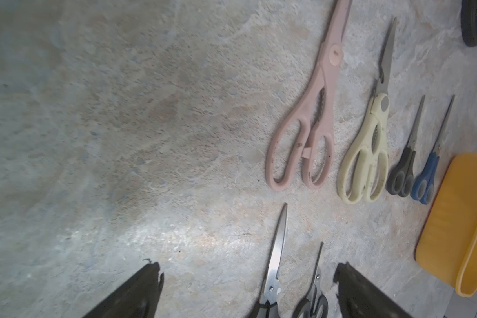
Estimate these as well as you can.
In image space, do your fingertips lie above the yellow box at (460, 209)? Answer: No.
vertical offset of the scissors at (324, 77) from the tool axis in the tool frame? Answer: Up 7.6 cm.
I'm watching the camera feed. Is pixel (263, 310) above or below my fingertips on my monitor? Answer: Below.
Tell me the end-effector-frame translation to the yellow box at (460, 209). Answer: Right 35.7 cm, down 12.1 cm, forward 19.0 cm.
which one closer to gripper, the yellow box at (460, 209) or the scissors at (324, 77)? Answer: The scissors.
